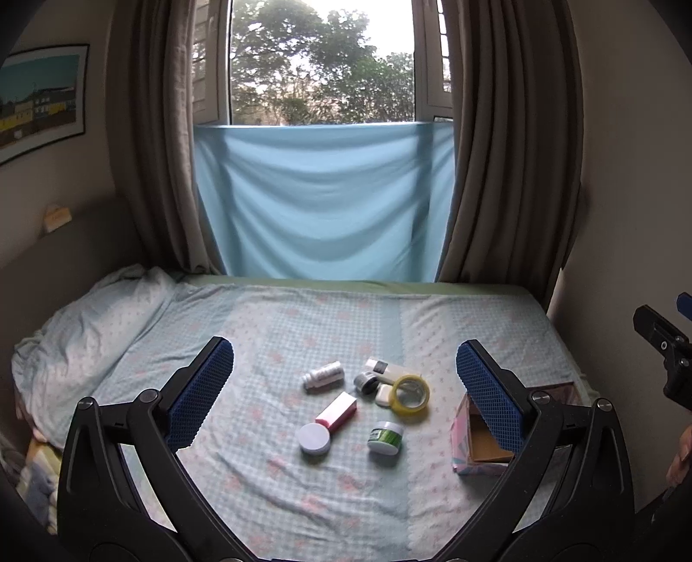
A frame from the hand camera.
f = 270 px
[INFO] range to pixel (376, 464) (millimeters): 443
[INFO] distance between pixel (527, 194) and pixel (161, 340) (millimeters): 1461
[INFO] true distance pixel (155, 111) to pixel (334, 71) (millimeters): 787
